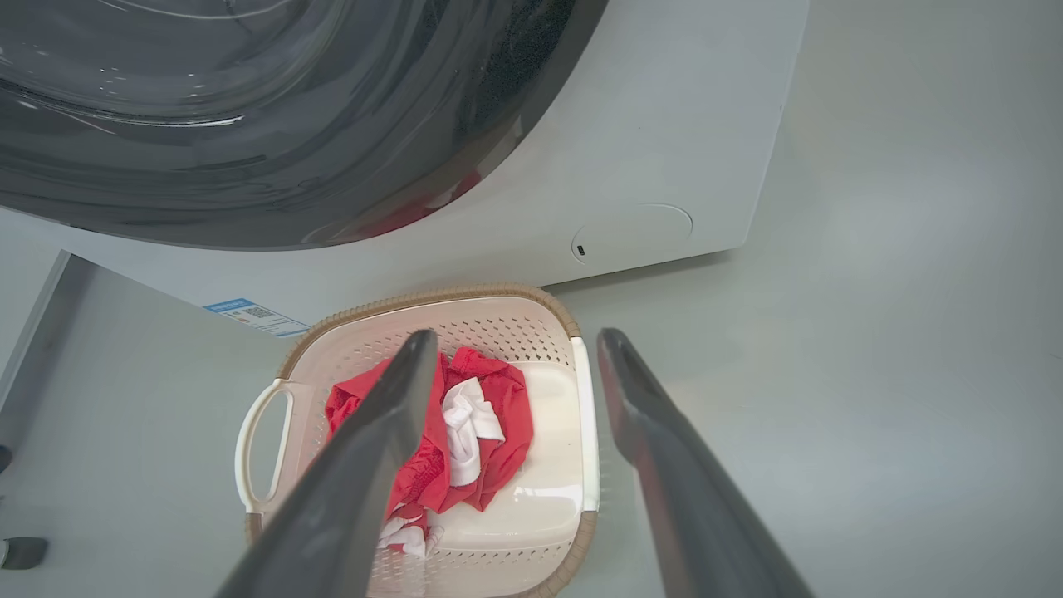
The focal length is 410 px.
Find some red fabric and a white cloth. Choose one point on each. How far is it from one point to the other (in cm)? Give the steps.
Red fabric: at (422, 480), depth ~ 34.1 cm
White cloth: at (470, 418), depth ~ 36.6 cm
Offset across the image ~ 6.0 cm
Depth offset = 36.6 - 34.1 = 2.5 cm
Total distance = sqrt(offset across the image**2 + depth offset**2) = sqrt(6.0**2 + 2.5**2) = 6.5 cm
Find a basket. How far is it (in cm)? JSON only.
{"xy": [511, 549], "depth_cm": 37.3}
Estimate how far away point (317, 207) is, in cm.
27.3
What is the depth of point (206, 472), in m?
0.609
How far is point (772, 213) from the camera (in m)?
0.412
